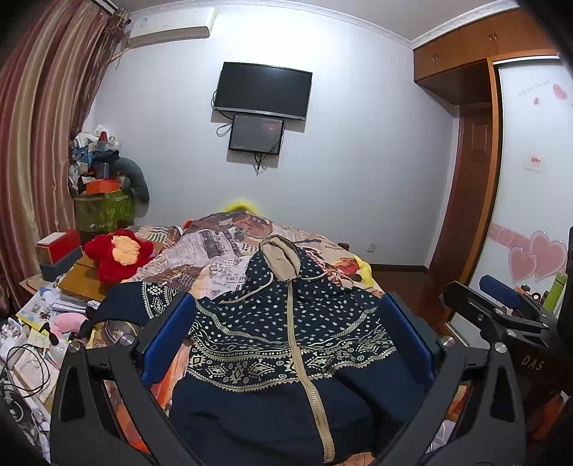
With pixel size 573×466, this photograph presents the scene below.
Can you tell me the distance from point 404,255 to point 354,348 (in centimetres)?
223.7

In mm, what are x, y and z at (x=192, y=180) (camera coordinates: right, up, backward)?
(-796, 423, -1696)

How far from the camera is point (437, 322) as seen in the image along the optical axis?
135.3 centimetres

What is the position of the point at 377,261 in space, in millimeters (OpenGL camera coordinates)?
(956, -320, -2199)

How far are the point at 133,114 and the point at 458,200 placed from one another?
333.1 cm

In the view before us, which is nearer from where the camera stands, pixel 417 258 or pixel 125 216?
pixel 125 216

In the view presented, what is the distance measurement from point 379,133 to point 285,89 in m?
0.935

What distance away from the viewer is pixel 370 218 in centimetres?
202.5

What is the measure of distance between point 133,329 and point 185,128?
167.4 centimetres

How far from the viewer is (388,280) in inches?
79.37

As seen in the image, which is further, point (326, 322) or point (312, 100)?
point (312, 100)

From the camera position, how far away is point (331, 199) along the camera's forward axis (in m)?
1.913

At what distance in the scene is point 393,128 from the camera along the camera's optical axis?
1762 millimetres

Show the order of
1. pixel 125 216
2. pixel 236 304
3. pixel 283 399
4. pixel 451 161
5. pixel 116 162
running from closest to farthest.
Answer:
pixel 283 399, pixel 236 304, pixel 116 162, pixel 125 216, pixel 451 161

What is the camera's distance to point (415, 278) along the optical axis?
2.123m

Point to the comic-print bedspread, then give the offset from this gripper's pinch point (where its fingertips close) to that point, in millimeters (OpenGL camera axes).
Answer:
(222, 247), offset (-264, -32, -739)

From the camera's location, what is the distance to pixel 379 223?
2058 millimetres

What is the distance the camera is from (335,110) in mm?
1657
